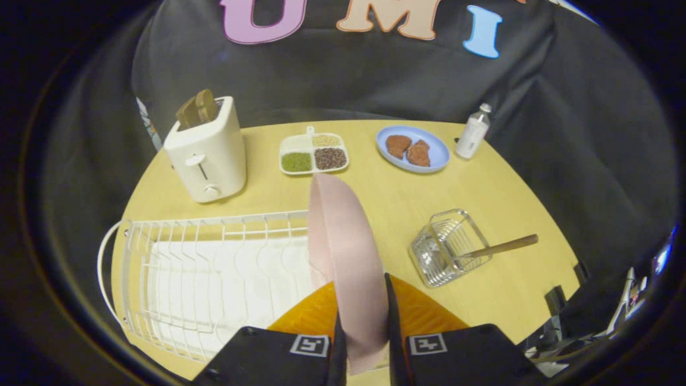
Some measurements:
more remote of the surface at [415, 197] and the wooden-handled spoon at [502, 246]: the surface at [415, 197]
